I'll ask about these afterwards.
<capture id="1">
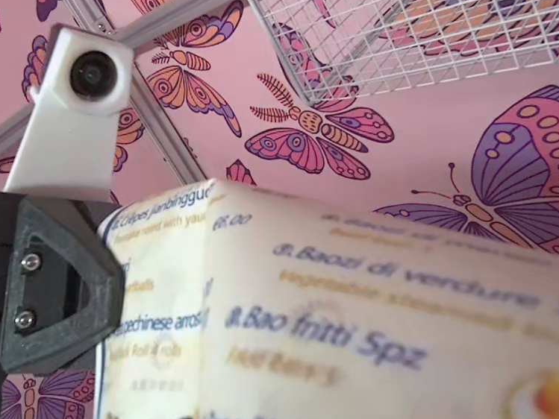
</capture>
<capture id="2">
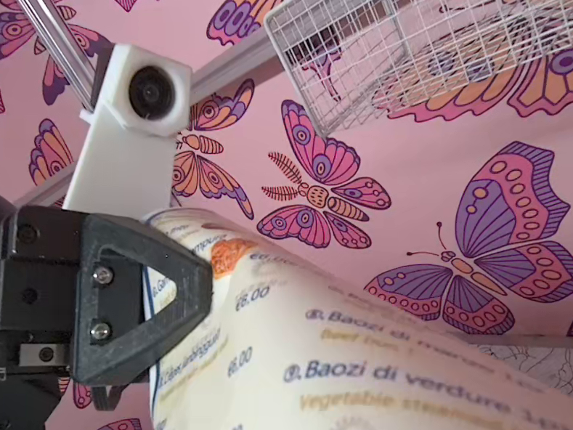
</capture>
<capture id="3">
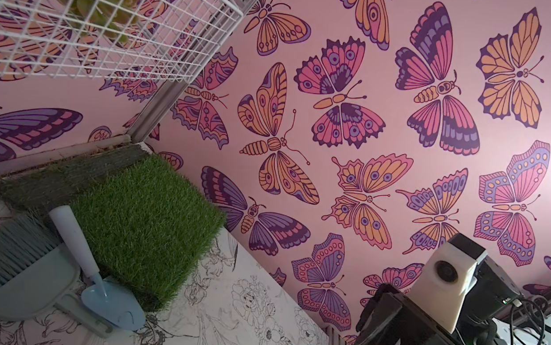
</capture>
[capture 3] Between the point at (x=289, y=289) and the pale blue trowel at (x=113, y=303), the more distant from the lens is the point at (x=289, y=289).
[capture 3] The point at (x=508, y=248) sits 69.8cm from the camera.
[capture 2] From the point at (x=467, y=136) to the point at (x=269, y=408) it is 45.3cm.
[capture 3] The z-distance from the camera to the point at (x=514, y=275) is 70.8cm.
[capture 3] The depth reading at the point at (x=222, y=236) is 77.0cm.
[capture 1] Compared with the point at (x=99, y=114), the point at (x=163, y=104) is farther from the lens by 57.8cm.
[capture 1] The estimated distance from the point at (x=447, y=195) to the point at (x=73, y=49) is 45.0cm.
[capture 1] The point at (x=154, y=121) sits 80.8cm from the camera.
